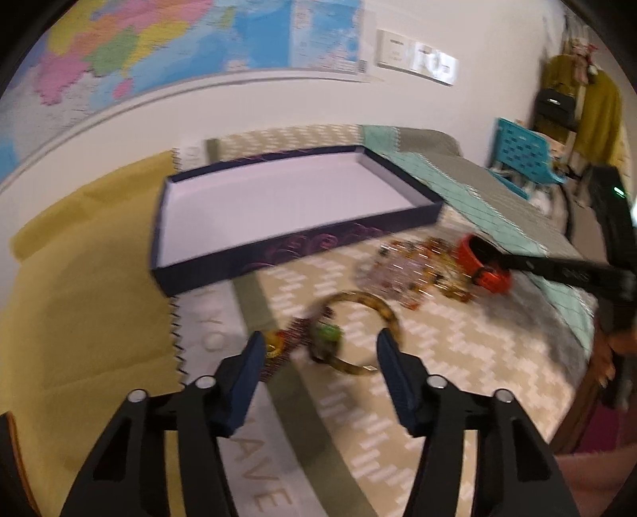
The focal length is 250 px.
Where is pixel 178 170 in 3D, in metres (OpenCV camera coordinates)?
(-0.223, -0.167, 0.316)

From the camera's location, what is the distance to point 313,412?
0.122 m

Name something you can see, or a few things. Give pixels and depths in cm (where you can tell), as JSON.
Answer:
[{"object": "teal plastic crate", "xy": [522, 155]}, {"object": "green stone", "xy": [329, 336], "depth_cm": 14.8}, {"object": "coloured map", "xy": [159, 44]}, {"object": "mottled amber bangle", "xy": [374, 314]}]

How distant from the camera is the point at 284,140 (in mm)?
371

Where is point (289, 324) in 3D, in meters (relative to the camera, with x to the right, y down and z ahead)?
(-0.020, 0.033, 0.162)

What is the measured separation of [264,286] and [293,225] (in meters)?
0.079

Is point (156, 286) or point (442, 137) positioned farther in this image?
point (442, 137)

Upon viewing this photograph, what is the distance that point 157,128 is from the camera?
0.886ft

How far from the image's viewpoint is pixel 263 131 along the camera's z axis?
34.8 centimetres

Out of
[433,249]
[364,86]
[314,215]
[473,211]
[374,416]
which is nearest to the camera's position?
[374,416]

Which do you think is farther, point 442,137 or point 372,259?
point 442,137

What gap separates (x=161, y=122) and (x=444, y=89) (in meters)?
0.632

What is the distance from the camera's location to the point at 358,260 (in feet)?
0.681

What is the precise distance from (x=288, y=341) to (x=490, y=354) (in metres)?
0.151

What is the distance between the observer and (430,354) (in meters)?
0.149

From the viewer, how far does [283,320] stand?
164mm

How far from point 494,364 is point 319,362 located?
132mm

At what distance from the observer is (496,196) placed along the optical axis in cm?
34.2
